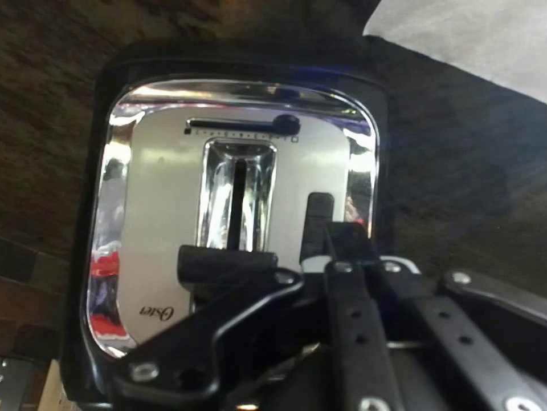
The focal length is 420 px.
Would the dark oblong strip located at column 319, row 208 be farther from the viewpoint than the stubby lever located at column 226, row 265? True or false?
true
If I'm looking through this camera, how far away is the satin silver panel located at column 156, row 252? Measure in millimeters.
184 mm
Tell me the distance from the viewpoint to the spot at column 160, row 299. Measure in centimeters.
17.6 cm
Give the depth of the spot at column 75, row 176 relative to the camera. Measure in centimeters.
38.3 cm
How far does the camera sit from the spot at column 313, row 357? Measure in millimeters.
93 mm
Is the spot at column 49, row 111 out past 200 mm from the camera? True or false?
true
